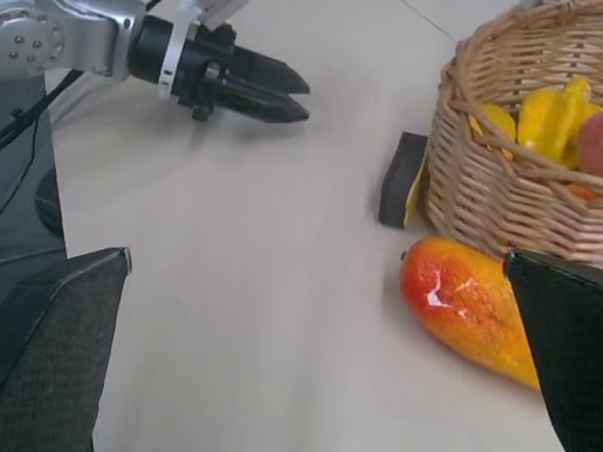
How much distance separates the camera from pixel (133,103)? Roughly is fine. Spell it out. Forty-eight centimetres.
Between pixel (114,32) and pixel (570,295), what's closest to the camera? Pixel (570,295).
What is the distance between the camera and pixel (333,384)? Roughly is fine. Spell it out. Twenty-nine centimetres.
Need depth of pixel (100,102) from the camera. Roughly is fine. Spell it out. Forty-eight centimetres.
